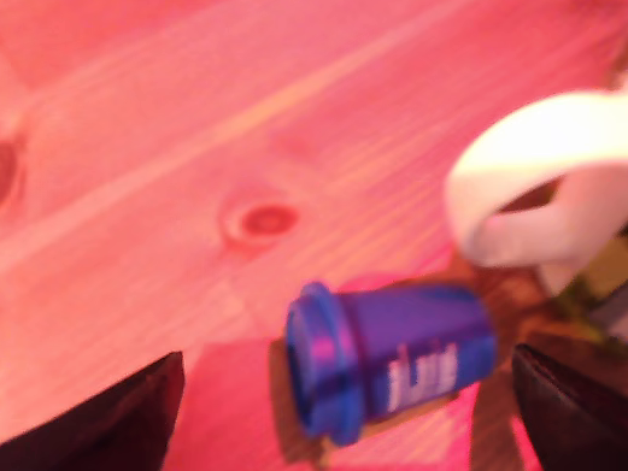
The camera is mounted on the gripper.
The reddish-brown wooden table at pixel (113, 107) is how far from the camera? Reply in plain English.

The reddish-brown wooden table at pixel (113, 107) appears at a camera distance of 0.18m.

What's the depth of the small dark-blue plastic coffee capsule at pixel (386, 353) in this frame? Reply in plain English.

The depth of the small dark-blue plastic coffee capsule at pixel (386, 353) is 0.11m.

What's the depth to the surface at (346, 92)? Reply in plain English.

In this image, the depth of the surface at (346, 92) is roughly 0.18m.

From the small dark-blue plastic coffee capsule at pixel (386, 353), how far is the surface at (444, 210)? Reply in plain English.

The 3D distance between the small dark-blue plastic coffee capsule at pixel (386, 353) and the surface at (444, 210) comes to 0.06m.

